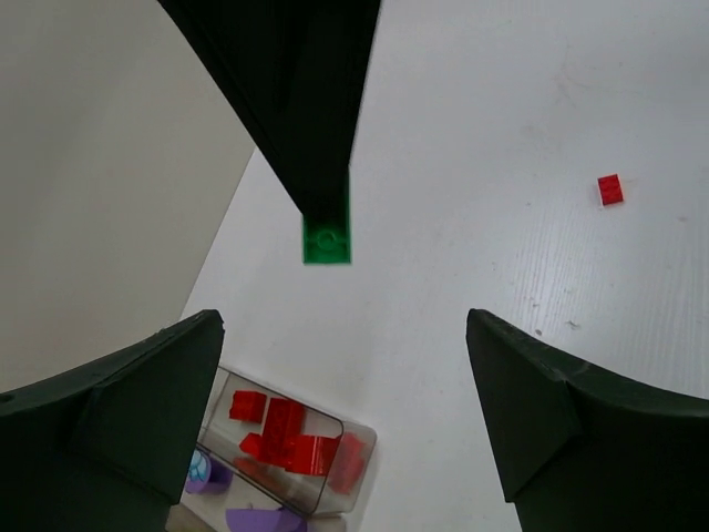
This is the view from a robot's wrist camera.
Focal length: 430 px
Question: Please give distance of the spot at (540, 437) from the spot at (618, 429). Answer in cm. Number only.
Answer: 2.9

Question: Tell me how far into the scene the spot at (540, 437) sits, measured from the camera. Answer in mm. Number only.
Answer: 89

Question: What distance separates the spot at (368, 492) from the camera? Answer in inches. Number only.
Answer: 15.2

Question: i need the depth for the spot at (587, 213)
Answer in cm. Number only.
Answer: 38.5

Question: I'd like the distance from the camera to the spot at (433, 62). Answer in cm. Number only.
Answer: 57.4

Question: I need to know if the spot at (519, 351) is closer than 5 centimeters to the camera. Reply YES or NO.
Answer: NO

